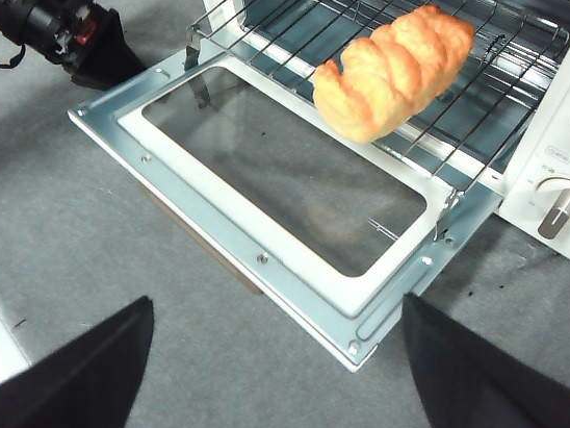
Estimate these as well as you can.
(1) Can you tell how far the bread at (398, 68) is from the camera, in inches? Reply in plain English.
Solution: Seen from the camera, the bread at (398, 68) lies at a depth of 11.1 in.
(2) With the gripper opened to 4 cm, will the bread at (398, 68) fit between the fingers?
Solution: no
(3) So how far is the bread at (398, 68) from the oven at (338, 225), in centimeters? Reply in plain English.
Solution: The actual distance between the bread at (398, 68) and the oven at (338, 225) is close to 13.7 cm.
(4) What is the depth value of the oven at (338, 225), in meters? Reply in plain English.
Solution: Seen from the camera, the oven at (338, 225) lies at a depth of 0.372 m.
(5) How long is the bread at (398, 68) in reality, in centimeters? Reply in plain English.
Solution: In the real world, the longest dimension of the bread at (398, 68) is about 10.4 cm.
